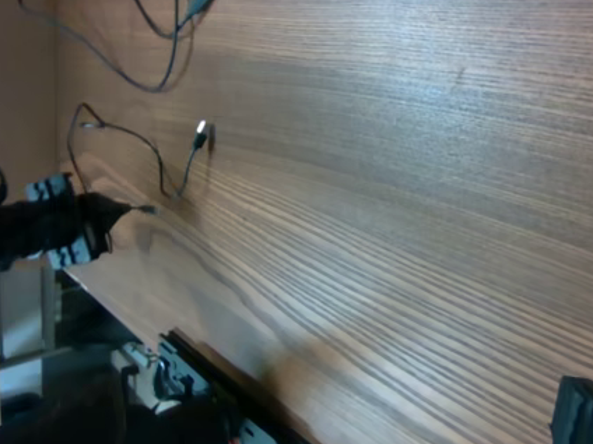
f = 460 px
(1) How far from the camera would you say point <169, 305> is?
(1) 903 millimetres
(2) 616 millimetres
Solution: 2
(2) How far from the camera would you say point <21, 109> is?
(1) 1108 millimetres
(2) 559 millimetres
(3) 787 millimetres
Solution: 3
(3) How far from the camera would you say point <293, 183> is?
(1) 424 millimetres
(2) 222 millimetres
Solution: 1
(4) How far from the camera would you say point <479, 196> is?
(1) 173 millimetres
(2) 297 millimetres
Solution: 2
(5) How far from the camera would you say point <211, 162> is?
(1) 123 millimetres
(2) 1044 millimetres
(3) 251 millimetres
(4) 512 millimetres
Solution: 4
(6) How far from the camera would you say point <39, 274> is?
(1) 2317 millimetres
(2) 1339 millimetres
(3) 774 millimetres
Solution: 1
